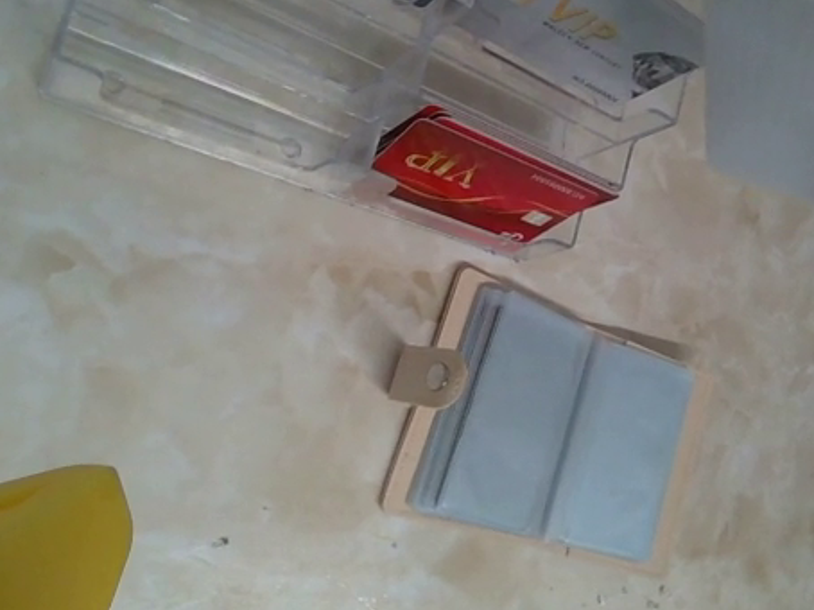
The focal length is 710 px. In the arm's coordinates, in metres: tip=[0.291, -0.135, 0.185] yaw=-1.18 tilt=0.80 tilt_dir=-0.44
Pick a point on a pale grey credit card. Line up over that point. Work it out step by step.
Pale grey credit card: at (562, 11)
Where the gripper would land: (161, 373)
Offset right in the picture ≈ 0.104 m
Offset up in the picture ≈ 0.121 m
Picture right, in the arm's axes = (cos(yaw), sin(yaw)) = (cos(-1.18), sin(-1.18)) = (0.381, -0.925)
Picture up, in the arm's axes = (-sin(yaw), cos(yaw)) = (0.925, 0.381)
Move = offset right × picture right + offset up × picture up = 0.104 × (0.381, -0.925) + 0.121 × (0.925, 0.381) = (0.152, -0.050) m
New position = tip + move = (0.291, -0.135) + (0.152, -0.050) = (0.443, -0.185) m
Length of the move = √(0.152² + (-0.050)²) = 0.160 m
Lined up before moving (within 0.02 m)? 0.160 ≥ 0.02, so no
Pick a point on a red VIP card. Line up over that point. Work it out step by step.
Red VIP card: at (454, 171)
Where the gripper would land: (161, 373)
Offset right in the picture ≈ 0.090 m
Offset up in the picture ≈ 0.071 m
Picture right, in the arm's axes = (cos(yaw), sin(yaw)) = (cos(-1.18), sin(-1.18)) = (0.381, -0.925)
Picture up, in the arm's axes = (-sin(yaw), cos(yaw)) = (0.925, 0.381)
Move = offset right × picture right + offset up × picture up = 0.090 × (0.381, -0.925) + 0.071 × (0.925, 0.381) = (0.100, -0.056) m
New position = tip + move = (0.291, -0.135) + (0.100, -0.056) = (0.391, -0.191) m
Length of the move = √(0.100² + (-0.056)²) = 0.115 m
Lined up before moving (within 0.02 m)? 0.115 ≥ 0.02, so no
